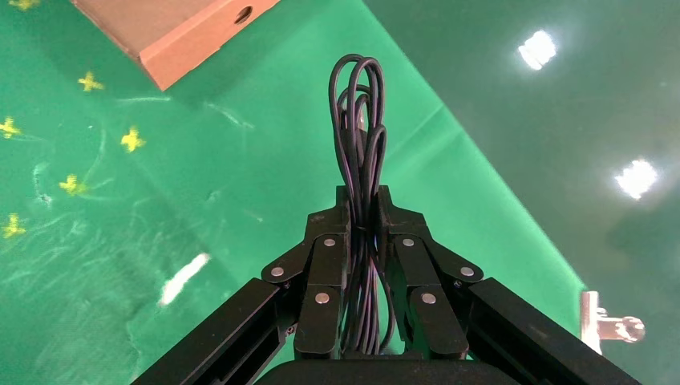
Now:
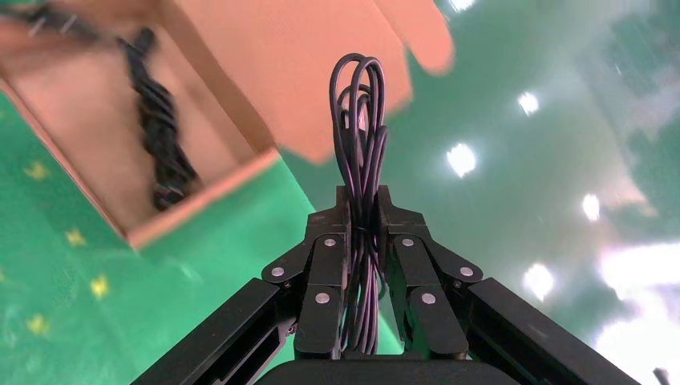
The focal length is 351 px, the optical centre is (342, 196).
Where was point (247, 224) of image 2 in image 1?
[299, 52]
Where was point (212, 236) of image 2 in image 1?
[257, 71]
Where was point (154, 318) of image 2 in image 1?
[202, 175]
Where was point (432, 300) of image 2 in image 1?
on the gripper
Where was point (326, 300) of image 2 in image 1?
on the gripper
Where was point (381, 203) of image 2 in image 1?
on the gripper
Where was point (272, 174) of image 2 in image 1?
out of view
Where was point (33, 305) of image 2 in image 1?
[63, 165]
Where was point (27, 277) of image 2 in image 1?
[45, 131]
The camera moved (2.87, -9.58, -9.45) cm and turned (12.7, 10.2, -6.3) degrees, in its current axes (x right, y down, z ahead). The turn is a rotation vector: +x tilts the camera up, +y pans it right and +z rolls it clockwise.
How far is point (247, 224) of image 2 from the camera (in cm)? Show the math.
Same point in image 1: (299, 52)
Lens distortion: small
Without the rotation = (299, 52) rotated by (-12.7, -10.2, 6.3) degrees = (250, 126)
Shift in y = 126 − 224 = -98 px
Pixels from centre = 126 − 196 = -70 px
Depth = (focal length × move down − pixels from centre × move ahead) ÷ shift = (351 × (-9.58) − (-70) × (-9.45)) ÷ (-98) = (-3362.58 − 661.5) ÷ (-98) = -4024.08 ÷ (-98) = 41.1 cm
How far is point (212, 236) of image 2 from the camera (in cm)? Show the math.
Same point in image 1: (257, 71)
Lens distortion: small
Without the rotation = (257, 71) rotated by (-12.7, -10.2, 6.3) degrees = (204, 137)
Shift in y = 137 − 236 = -99 px
Pixels from centre = 137 − 196 = -59 px
Depth = (focal length × move down − pixels from centre × move ahead) ÷ shift = (351 × (-9.58) − (-59) × (-9.45)) ÷ (-99) = (-3362.58 − 557.55) ÷ (-99) = -3920.13 ÷ (-99) = 39.6 cm
